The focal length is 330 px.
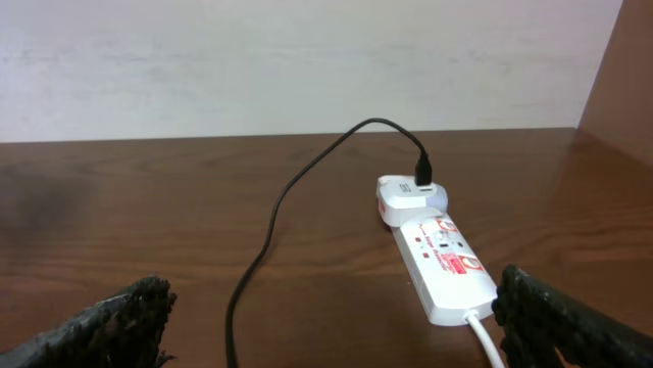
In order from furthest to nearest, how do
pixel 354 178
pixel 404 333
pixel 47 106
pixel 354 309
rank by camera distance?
pixel 47 106
pixel 354 178
pixel 354 309
pixel 404 333

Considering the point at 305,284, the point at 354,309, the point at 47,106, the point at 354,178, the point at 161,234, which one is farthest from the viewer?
the point at 47,106

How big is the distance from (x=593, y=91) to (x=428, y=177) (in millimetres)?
504

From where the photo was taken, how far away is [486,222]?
1.293 feet

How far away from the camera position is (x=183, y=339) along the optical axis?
0.263m

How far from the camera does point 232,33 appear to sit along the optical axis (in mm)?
525

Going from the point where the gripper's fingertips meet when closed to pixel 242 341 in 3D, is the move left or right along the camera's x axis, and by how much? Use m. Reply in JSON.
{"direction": "left", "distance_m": 0.064}

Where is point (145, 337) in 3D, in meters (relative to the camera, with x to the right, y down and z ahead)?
(-0.044, 0.038, 0.081)

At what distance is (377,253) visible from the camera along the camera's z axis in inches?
13.71

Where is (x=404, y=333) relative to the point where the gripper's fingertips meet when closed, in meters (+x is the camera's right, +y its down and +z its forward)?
(0.066, 0.087, 0.171)

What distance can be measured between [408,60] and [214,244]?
438 millimetres

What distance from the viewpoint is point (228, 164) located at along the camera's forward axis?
0.519 meters

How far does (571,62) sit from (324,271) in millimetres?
605

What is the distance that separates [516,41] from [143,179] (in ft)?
2.130

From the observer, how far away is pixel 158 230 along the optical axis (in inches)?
14.99

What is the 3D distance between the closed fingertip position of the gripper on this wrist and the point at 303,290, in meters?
0.221

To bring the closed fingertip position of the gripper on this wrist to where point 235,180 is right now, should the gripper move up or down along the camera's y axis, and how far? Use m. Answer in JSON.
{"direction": "up", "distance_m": 0.038}

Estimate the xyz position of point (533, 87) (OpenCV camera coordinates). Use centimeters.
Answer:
(39.2, -17.7, 61.3)

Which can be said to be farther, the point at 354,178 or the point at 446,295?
the point at 354,178

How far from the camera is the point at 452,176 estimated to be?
487 mm

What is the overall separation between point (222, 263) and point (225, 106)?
0.337 metres

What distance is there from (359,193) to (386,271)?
0.140 meters

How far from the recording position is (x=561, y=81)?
61.1 cm

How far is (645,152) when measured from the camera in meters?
0.518

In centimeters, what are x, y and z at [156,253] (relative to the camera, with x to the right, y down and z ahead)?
(-17.7, 7.5, 34.9)

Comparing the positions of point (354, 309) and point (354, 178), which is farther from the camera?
point (354, 178)

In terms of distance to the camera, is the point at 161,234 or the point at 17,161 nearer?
the point at 161,234
